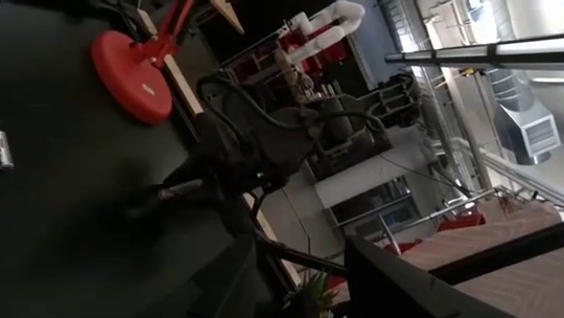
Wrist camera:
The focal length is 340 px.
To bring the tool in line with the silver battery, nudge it left.
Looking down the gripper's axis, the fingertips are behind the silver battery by 17 cm.
